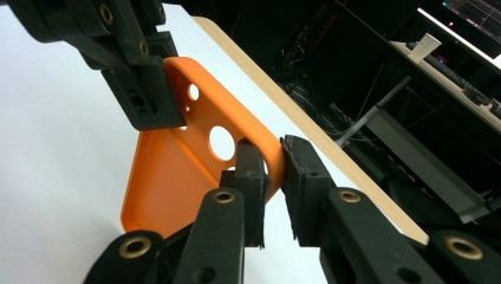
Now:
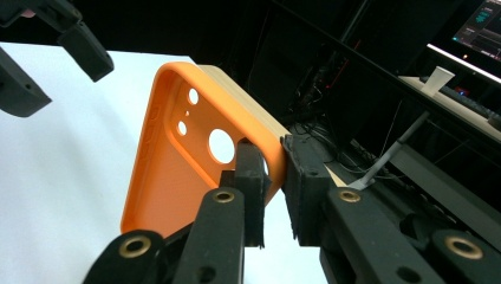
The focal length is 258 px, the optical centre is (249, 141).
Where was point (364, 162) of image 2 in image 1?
[340, 124]
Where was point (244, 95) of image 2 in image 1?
[242, 55]
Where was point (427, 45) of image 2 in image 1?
[417, 9]
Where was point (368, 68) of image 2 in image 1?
[361, 30]
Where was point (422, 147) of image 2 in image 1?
[396, 112]
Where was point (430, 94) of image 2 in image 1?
[416, 61]
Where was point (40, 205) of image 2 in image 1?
[48, 189]
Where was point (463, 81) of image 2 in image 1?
[444, 48]
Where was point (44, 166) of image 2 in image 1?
[41, 141]
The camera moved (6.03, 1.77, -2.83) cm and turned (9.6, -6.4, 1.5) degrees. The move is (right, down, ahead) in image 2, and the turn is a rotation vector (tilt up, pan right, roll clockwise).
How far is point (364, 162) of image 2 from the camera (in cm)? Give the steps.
In image 1: (340, 124)
Lens distortion: small
Without the rotation = (340, 124) rotated by (-9.6, 6.4, -1.5) degrees = (374, 165)
Shift in x = 374 - 364 = 10 px
Pixels from centre = 374 - 249 = 125 px
Depth = (focal length * move right - pixels from centre * move ahead) / shift = (258 * 6.03 - 125 * (-2.83)) / 10 = (1555.74 - (-353.75)) / 10 = 1909.49 / 10 = 190.9 cm
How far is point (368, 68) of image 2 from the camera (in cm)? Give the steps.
In image 1: (361, 30)
Lens distortion: small
Without the rotation = (361, 30) rotated by (-9.6, 6.4, -1.5) degrees = (387, 71)
Shift in x = 387 - 368 = 19 px
Pixels from centre = 387 - 249 = 138 px
Depth = (focal length * move right - pixels from centre * move ahead) / shift = (258 * 6.03 - 138 * (-2.83)) / 19 = (1555.74 - (-390.54)) / 19 = 1946.28 / 19 = 102.4 cm
